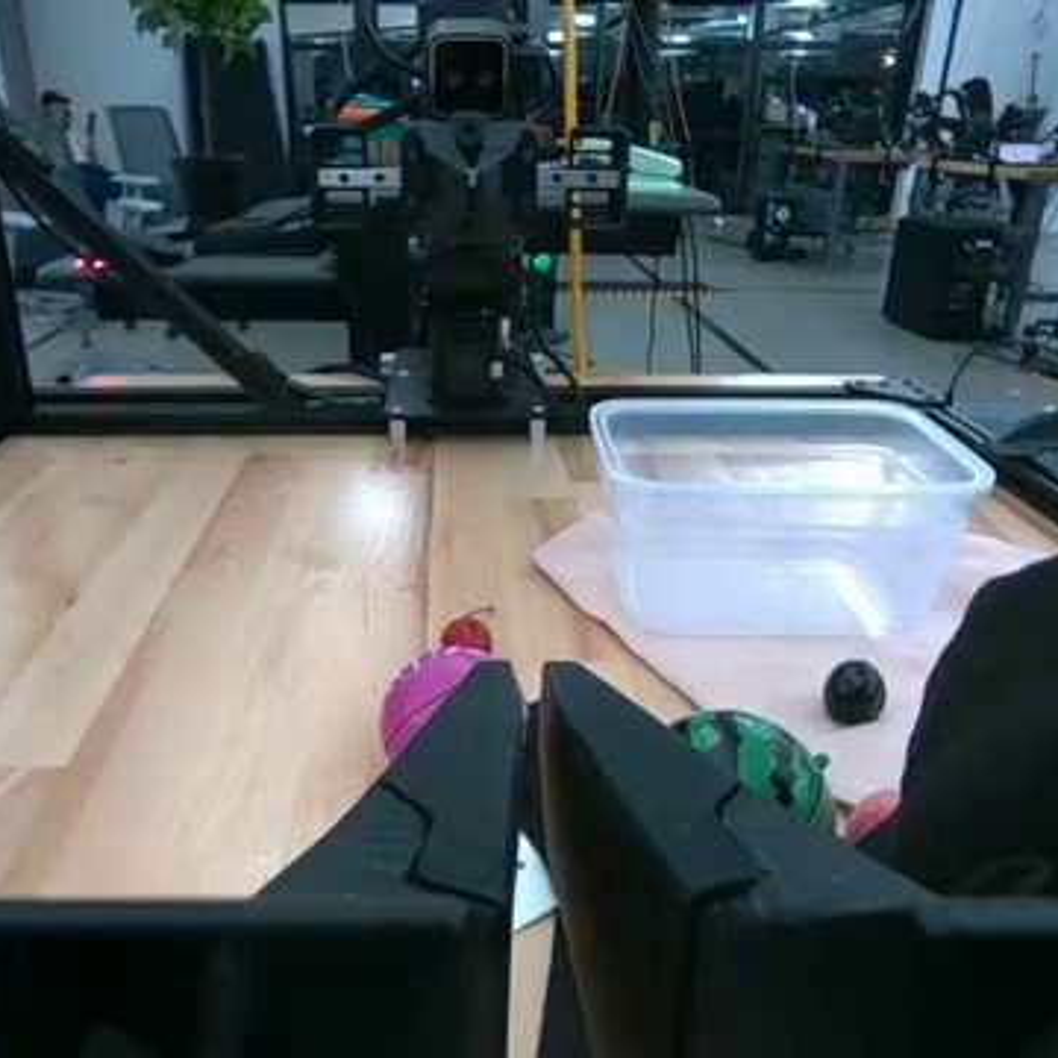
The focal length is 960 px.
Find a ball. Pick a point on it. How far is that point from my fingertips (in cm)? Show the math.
Where the fingertips would meet: pixel (541, 701), depth ≈ 10.9 cm
Ball: pixel (745, 745), depth ≈ 29.5 cm
Forward = object depth - fingertip depth = 29.5 - 10.9 = 18.6 cm
Right of the fingertips ≈ 8.1 cm
Down from the fingertips ≈ 4.5 cm
Distance = √(forward² + right² + down²) = √(18.6² + 8.1² + 4.5²) = 20.8 cm
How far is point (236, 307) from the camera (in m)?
1.112
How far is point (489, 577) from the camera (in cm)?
52.6
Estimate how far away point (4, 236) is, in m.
0.717
